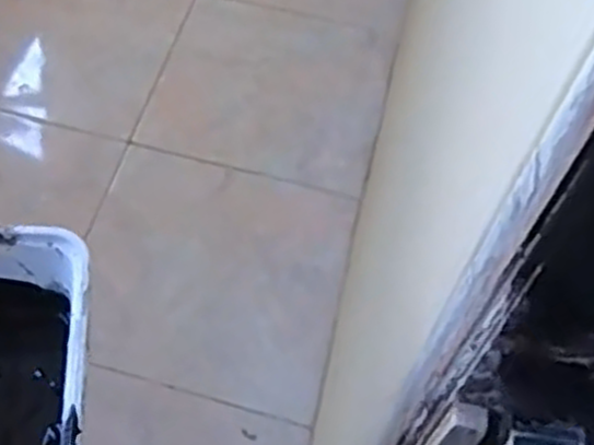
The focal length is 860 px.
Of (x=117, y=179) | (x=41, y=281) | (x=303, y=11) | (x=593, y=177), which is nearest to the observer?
(x=593, y=177)

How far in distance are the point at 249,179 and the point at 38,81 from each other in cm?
42.3

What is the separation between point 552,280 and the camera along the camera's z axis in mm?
396

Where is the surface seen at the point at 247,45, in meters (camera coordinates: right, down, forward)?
(-0.090, -0.297, 1.486)

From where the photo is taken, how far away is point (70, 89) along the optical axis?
57.47 inches

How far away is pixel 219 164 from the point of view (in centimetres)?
132.7

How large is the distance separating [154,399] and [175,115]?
0.504m

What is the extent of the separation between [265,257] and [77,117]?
447 millimetres

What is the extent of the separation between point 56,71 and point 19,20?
0.364 feet

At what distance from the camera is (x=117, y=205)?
4.154ft

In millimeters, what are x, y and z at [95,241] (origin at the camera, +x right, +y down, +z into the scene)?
(-294, 26, 1220)

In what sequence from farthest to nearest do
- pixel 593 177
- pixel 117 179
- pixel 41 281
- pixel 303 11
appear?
pixel 303 11 → pixel 117 179 → pixel 41 281 → pixel 593 177

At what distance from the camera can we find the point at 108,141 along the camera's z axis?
4.354ft

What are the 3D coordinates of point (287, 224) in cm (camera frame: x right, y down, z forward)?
(-1.9, 0.5, 128.5)

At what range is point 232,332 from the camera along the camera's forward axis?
118.2 cm

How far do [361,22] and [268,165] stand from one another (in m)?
0.365

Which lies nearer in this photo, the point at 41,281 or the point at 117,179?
the point at 41,281

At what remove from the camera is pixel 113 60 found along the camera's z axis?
4.856 feet

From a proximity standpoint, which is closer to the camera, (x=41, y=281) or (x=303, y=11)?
(x=41, y=281)

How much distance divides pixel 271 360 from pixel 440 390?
2.292 feet

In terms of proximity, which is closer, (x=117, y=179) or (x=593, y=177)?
(x=593, y=177)

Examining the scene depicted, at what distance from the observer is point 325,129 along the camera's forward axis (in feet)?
4.600

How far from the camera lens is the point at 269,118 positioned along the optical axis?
54.79 inches
